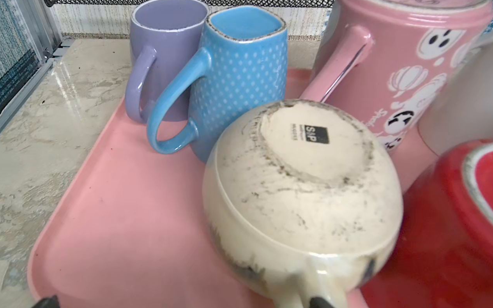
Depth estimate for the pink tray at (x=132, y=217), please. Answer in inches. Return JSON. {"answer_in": 7.4}
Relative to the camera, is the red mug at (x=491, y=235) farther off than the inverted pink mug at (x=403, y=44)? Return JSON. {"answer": false}
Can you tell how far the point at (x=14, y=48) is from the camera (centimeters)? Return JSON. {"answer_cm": 31.3}
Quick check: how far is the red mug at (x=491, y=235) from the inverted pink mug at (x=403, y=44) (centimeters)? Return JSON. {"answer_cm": 10.5}
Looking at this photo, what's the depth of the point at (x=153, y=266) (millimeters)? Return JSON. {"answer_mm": 171}
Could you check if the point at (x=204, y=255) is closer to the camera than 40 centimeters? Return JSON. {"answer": true}
